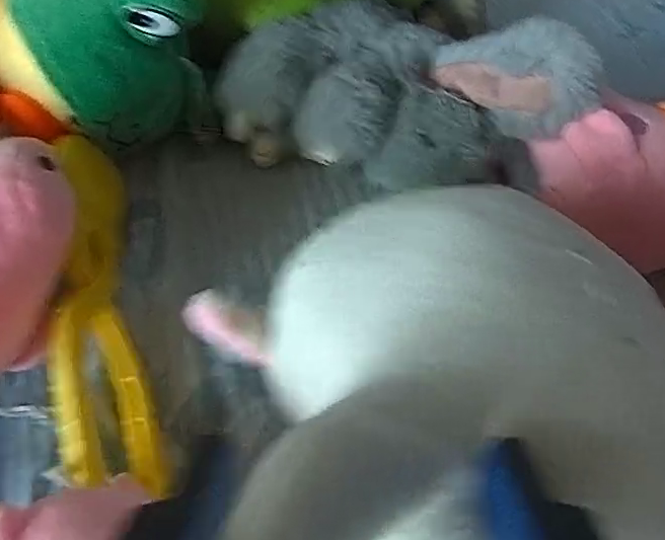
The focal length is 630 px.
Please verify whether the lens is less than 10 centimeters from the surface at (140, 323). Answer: no
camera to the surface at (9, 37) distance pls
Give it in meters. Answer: 0.248
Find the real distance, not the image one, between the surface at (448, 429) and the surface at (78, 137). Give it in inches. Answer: 9.3
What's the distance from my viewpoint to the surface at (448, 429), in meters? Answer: 0.120
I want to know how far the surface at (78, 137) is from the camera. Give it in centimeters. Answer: 27.8
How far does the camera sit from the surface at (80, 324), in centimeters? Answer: 22.8
